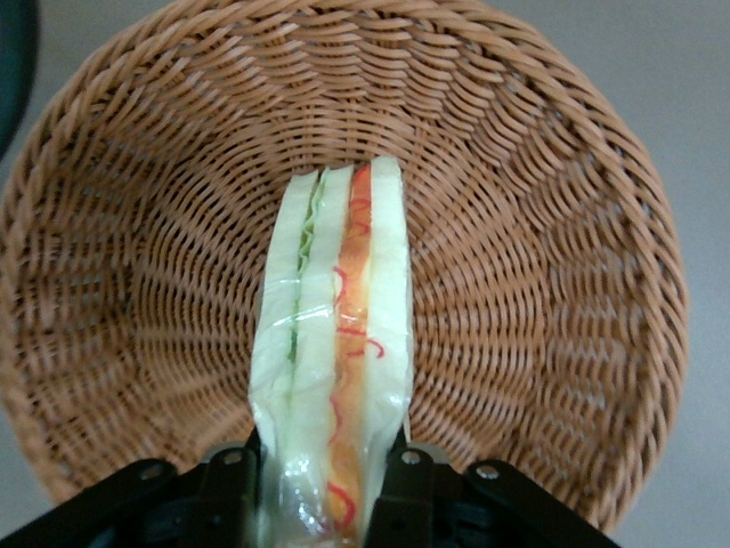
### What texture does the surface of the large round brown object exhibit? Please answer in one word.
Woven

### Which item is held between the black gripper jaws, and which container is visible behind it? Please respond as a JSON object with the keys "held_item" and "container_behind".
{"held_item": "wrapped sandwich", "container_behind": "wicker basket"}

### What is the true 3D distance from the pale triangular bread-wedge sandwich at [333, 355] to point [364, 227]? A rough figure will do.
About 47 millimeters, straight-line.

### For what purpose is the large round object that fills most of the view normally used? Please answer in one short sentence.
It is normally used for holding or carrying items.

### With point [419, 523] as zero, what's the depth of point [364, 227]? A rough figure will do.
It's 67 millimeters deeper.

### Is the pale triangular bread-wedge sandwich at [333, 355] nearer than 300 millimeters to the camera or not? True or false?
true

